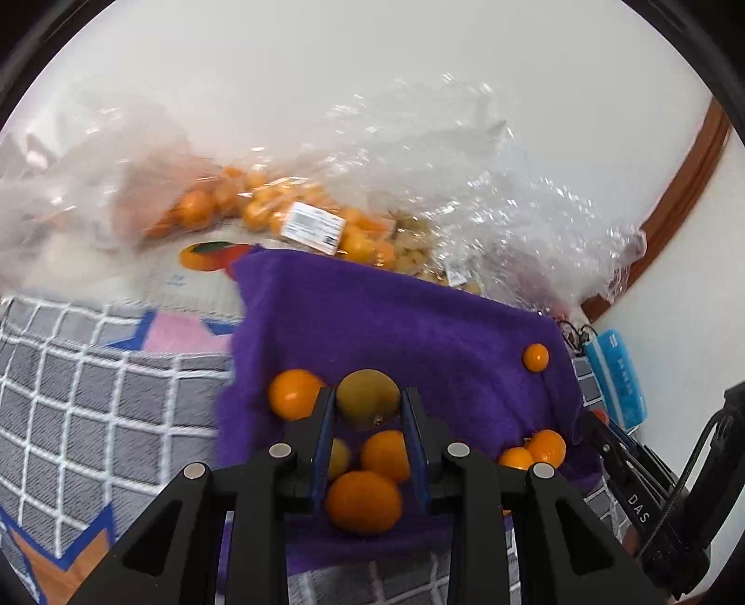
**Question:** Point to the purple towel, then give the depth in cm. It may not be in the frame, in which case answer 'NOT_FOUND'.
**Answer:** (410, 326), 25.4 centimeters

